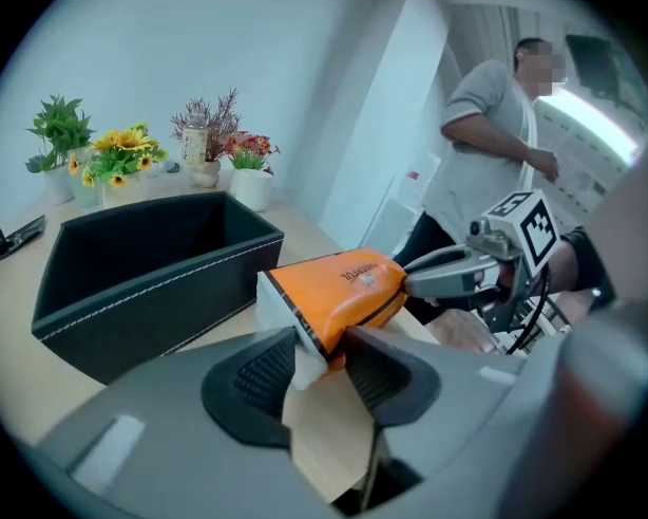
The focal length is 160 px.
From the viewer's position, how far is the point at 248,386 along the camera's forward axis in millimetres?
53

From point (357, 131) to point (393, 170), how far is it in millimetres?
446

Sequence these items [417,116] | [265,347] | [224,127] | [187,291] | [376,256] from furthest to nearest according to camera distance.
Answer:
[417,116]
[224,127]
[376,256]
[187,291]
[265,347]

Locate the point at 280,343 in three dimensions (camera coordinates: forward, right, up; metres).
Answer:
(0.079, -0.023, -0.045)

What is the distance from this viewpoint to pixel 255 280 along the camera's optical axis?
0.536ft

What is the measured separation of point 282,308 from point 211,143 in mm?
499

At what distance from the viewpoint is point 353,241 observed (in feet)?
4.138

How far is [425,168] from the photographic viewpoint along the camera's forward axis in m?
1.034

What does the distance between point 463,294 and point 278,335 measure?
178 millimetres

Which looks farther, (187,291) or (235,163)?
(235,163)

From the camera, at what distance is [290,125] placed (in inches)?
27.57

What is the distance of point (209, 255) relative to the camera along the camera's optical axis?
10.2 cm

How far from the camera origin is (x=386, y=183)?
103.1 centimetres

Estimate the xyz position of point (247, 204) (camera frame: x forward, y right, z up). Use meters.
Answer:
(0.359, -0.190, 0.136)

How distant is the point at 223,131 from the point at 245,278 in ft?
1.498

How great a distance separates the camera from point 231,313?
159 millimetres

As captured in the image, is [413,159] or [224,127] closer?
[224,127]

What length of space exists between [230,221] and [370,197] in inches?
40.49

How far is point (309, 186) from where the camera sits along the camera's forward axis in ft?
3.128

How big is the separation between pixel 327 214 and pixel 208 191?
65.8 centimetres

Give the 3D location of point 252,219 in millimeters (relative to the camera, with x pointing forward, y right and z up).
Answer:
(170, -82, 46)

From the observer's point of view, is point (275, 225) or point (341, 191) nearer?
point (275, 225)

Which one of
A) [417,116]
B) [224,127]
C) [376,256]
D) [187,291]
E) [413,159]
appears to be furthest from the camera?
[413,159]
